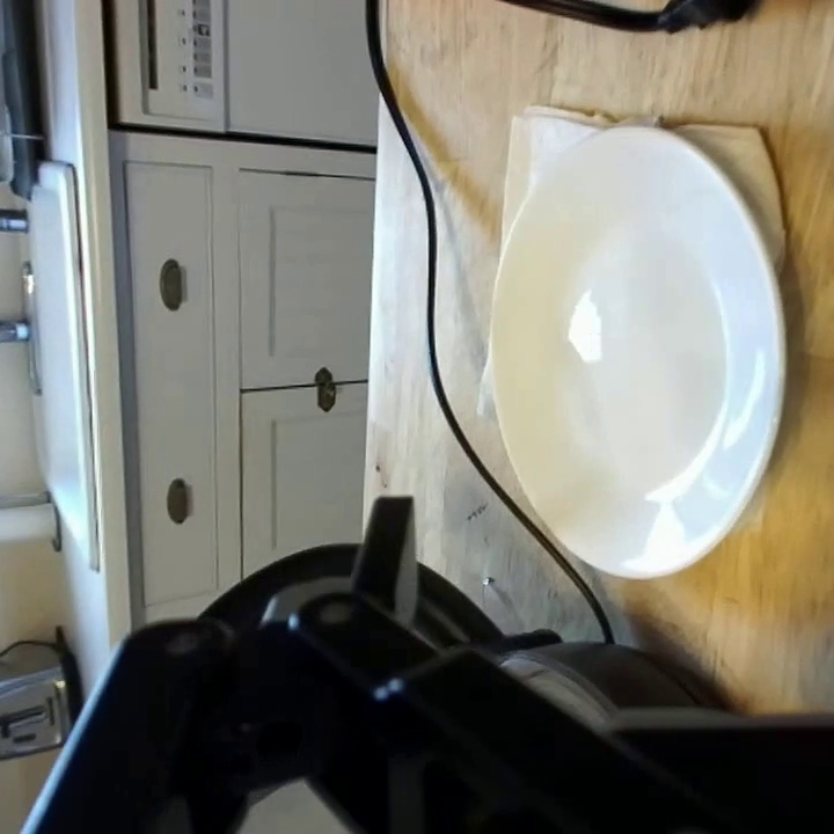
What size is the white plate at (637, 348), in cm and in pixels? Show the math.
True size ≈ 17.2 cm
Edge pixels: (616, 575), (659, 127)
Apparent size = √((659 − 616)² + (575 − 127)²) = 450 px
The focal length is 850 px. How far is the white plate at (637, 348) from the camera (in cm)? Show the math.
Depth = focal length × true size / apparent size = 850 × 17.2 / 450 = 32.5 cm
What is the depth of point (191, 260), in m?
1.331
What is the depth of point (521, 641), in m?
0.361
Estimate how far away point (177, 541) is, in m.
1.437
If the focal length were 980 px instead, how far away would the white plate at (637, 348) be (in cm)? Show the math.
Depth = focal length × true size / apparent size = 980 × 17.2 / 450 = 37.5 cm
